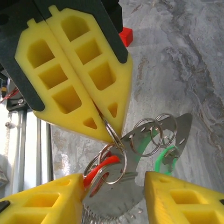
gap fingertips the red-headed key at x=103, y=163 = 11 mm.
